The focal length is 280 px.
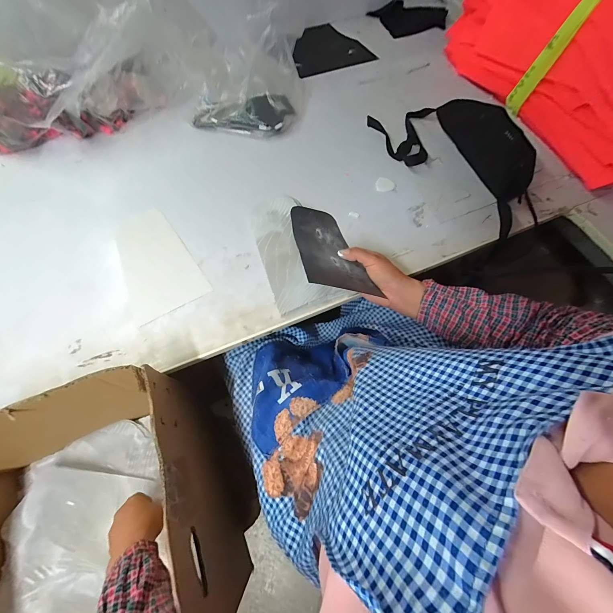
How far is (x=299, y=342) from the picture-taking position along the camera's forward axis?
0.600 meters

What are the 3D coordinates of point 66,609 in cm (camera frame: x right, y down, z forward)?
(-38.7, 48.8, 45.2)

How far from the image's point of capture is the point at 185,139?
2.204ft

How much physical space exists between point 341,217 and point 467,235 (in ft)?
0.832

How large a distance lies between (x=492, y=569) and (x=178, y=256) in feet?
1.866

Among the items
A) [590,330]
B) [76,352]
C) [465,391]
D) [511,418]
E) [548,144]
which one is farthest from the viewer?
[548,144]

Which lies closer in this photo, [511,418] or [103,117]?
[511,418]

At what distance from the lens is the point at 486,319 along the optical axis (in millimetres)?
391

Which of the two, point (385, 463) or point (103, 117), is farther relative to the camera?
point (103, 117)

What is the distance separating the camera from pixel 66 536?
0.483 m

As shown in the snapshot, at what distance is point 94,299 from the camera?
0.506 metres

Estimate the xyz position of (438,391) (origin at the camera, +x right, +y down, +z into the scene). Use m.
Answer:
(0.130, 0.083, 0.275)

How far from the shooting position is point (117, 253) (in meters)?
0.547

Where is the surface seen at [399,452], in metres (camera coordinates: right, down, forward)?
(0.074, 0.116, 0.222)

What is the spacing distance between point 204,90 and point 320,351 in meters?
0.670

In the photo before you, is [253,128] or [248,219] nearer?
[248,219]

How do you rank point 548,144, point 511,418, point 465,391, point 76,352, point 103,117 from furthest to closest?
1. point 103,117
2. point 548,144
3. point 76,352
4. point 465,391
5. point 511,418

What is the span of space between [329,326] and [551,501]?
543 millimetres

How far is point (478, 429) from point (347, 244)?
0.399 meters

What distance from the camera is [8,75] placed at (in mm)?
514

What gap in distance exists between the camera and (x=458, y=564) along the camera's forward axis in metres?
0.139

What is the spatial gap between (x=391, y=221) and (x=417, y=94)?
50.5 cm

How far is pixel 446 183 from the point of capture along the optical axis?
599mm
